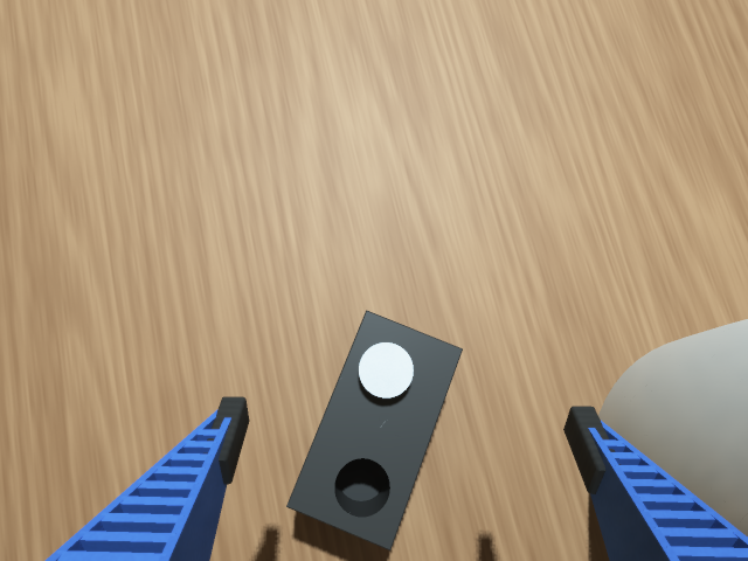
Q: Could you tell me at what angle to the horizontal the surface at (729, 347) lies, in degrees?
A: 88°
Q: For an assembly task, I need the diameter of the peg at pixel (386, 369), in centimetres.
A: 2.0 cm
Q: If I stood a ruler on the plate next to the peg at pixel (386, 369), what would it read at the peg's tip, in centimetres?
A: 0.6 cm
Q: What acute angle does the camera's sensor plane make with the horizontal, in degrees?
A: 12°
